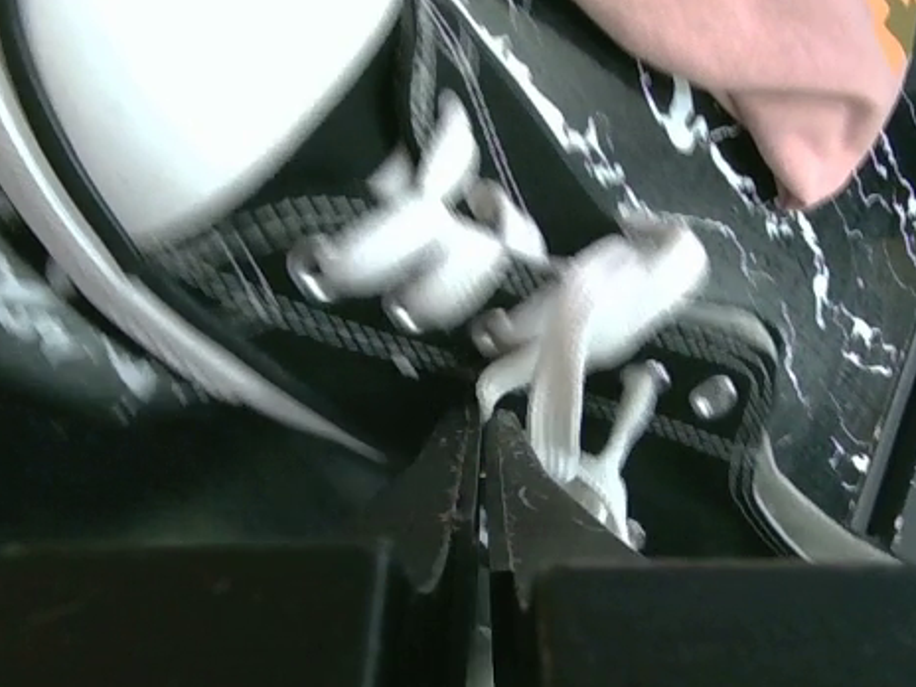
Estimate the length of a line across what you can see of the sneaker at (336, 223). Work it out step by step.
Actual size ~ 8.9 cm
Opposite edges: (183, 376), (503, 59)
Size in the image = sqrt((503 - 183)**2 + (376 - 59)**2) = 450 px
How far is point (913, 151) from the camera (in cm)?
33.0
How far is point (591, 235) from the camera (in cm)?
17.6
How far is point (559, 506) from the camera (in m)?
0.092
